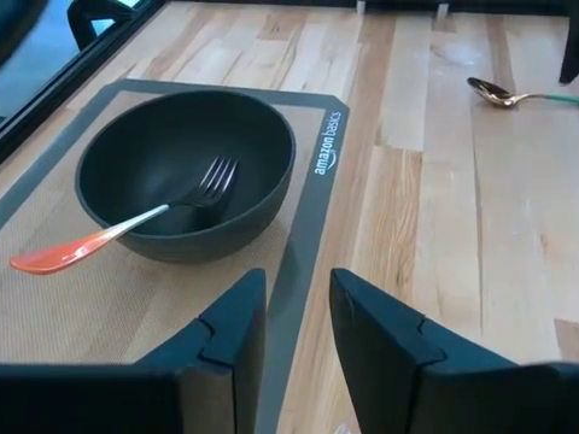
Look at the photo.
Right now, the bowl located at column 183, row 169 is 0.242 m from the gripper tips.
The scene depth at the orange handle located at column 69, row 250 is 0.192 m.
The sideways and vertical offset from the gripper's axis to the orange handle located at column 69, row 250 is 0.107 m left and 0.024 m down.
